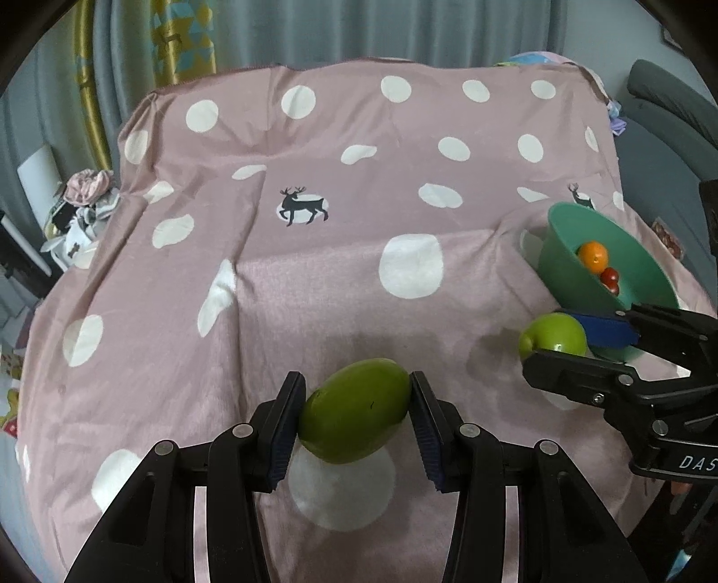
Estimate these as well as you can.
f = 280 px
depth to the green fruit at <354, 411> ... 91 millimetres
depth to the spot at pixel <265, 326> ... 219 millimetres
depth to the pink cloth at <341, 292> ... 244 millimetres
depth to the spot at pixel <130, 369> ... 185 millimetres
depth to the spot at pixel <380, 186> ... 379 millimetres
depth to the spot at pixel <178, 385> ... 182 millimetres
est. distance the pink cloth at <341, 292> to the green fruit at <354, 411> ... 161 millimetres
